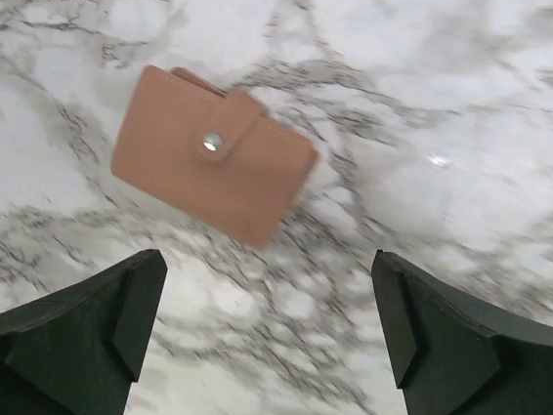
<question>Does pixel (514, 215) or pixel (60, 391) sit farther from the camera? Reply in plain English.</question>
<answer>From the camera's viewpoint, the farther of pixel (514, 215) and pixel (60, 391) is pixel (514, 215).</answer>
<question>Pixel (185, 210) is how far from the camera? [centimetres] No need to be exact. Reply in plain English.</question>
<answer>From the look of it, pixel (185, 210) is 23 cm from the camera.</answer>
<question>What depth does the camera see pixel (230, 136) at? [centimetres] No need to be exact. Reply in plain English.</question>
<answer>Pixel (230, 136) sits 22 cm from the camera.</answer>
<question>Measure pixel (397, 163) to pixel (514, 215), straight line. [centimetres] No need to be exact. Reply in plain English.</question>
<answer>Pixel (397, 163) and pixel (514, 215) sit about 8 cm from each other.</answer>
